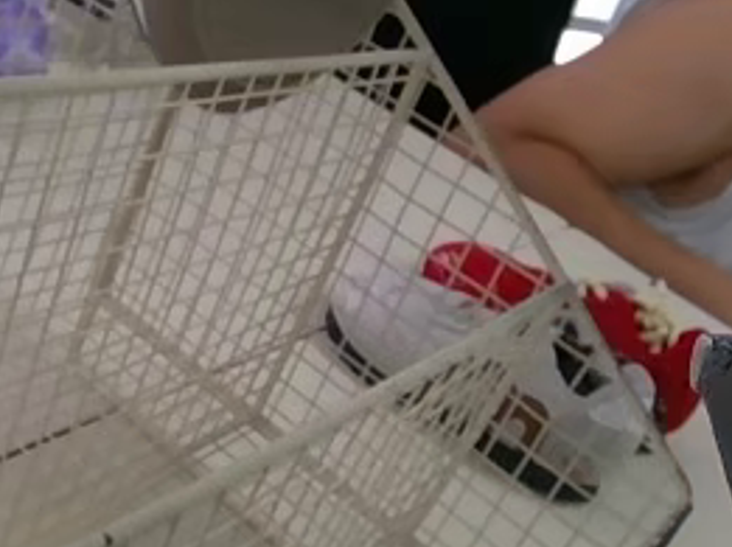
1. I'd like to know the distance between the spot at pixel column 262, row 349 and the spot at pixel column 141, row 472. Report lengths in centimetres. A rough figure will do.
roughly 6 centimetres
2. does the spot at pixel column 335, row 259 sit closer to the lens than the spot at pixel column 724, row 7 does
yep
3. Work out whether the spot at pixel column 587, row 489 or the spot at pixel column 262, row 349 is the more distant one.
the spot at pixel column 587, row 489
